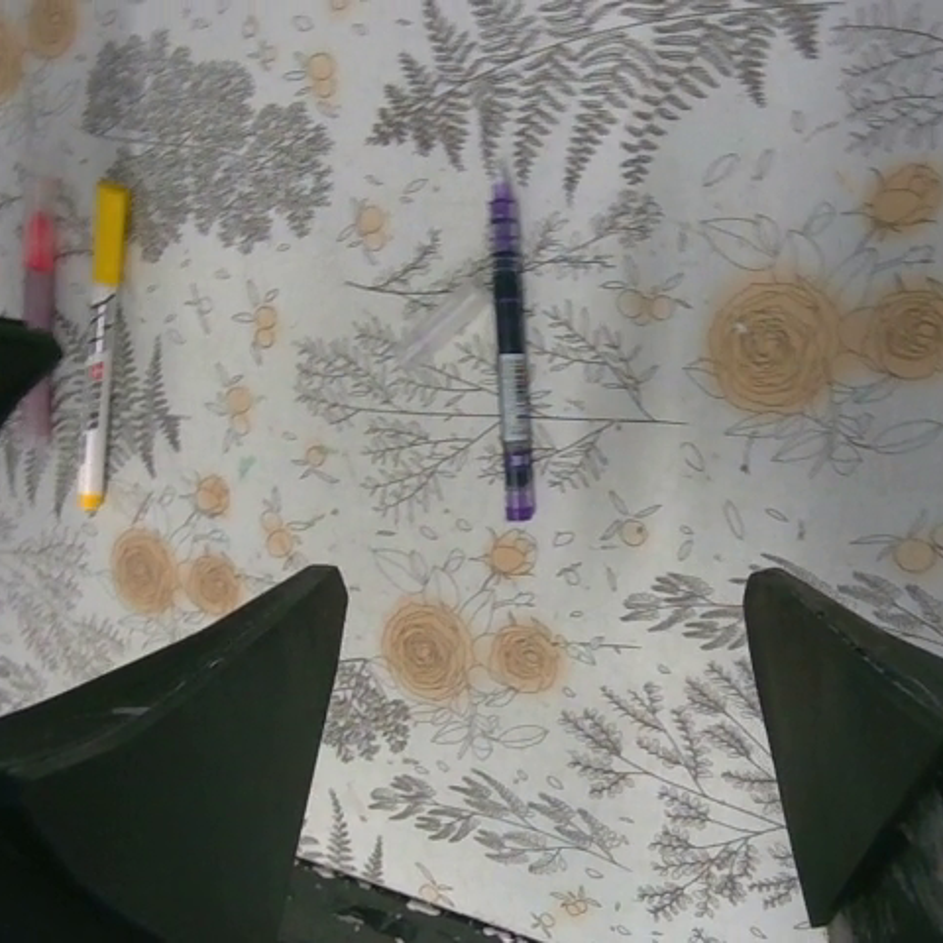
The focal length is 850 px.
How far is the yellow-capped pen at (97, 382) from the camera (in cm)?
36.8
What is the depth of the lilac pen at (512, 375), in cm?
29.5
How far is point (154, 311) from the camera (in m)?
0.359
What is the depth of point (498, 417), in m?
0.306
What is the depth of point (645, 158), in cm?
27.4
